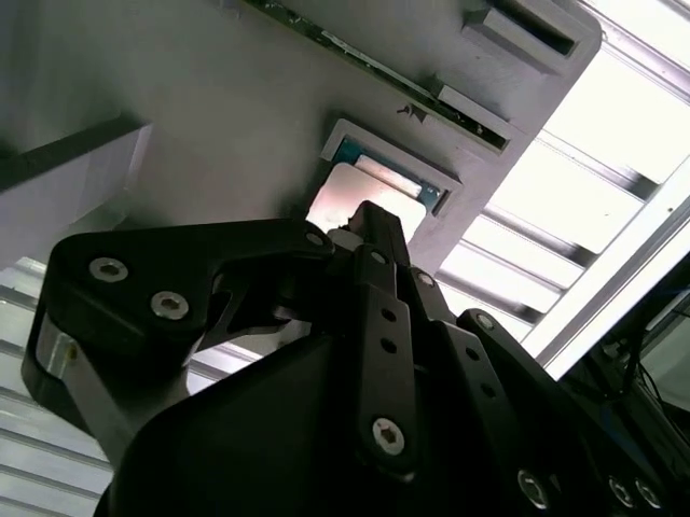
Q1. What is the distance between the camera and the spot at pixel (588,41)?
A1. Around 137 mm

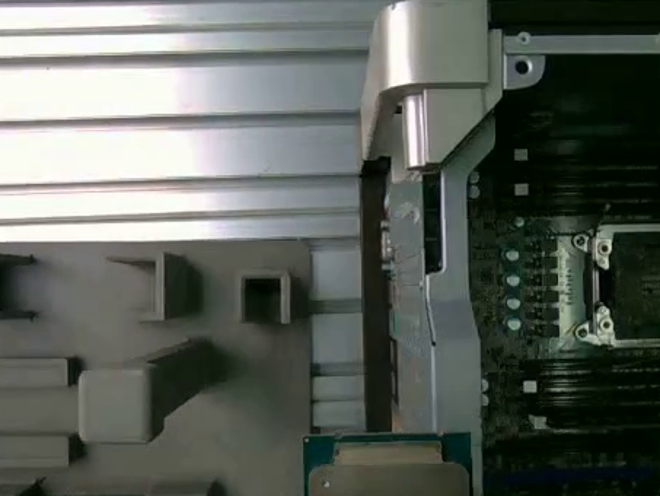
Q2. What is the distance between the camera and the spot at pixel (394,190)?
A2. Around 311 mm

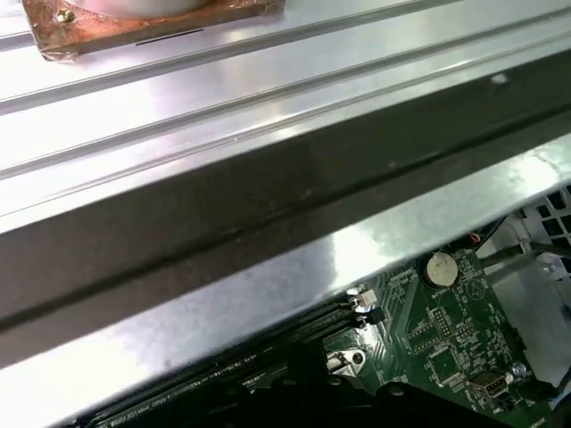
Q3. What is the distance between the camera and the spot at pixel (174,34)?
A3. Around 229 mm

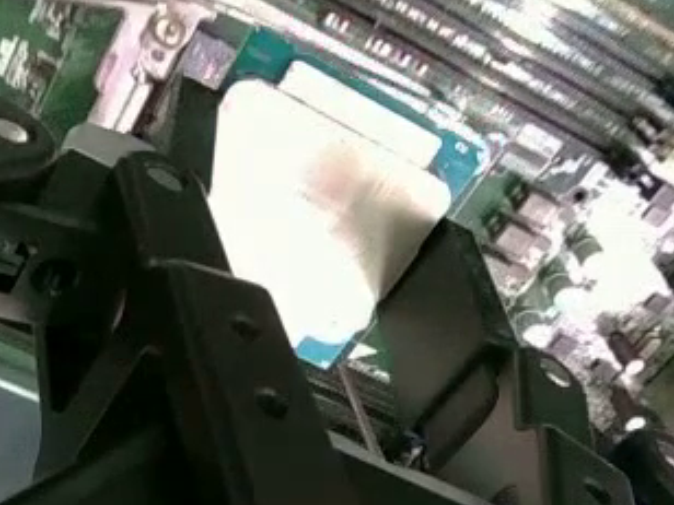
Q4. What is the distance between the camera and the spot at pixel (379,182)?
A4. Around 152 mm

